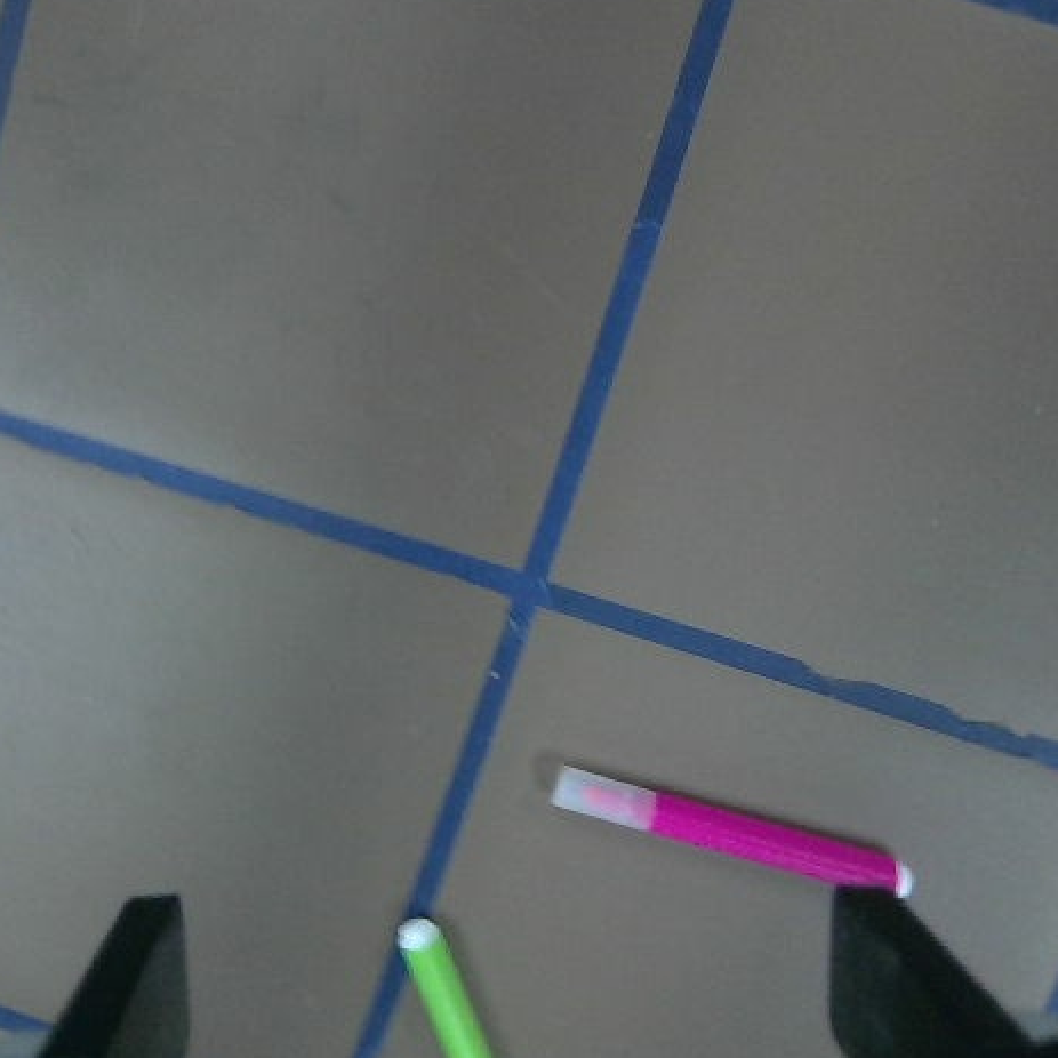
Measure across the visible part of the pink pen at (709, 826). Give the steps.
Real size: about 13.5 cm
Edges: (557, 784), (911, 882)
Apparent size = sqrt((911 - 557)^2 + (882 - 784)^2) = 367 px
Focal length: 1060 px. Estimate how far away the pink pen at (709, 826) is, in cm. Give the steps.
Distance from the camera = focal length * real size / apparent size = 1060 * 13.5 / 367 = 39.0 cm
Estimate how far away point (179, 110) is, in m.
0.381
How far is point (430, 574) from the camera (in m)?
0.397
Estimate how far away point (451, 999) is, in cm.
40.6
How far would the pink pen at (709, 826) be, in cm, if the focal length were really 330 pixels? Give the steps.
Distance from the camera = focal length * real size / apparent size = 330 * 13.5 / 367 = 12.1 cm
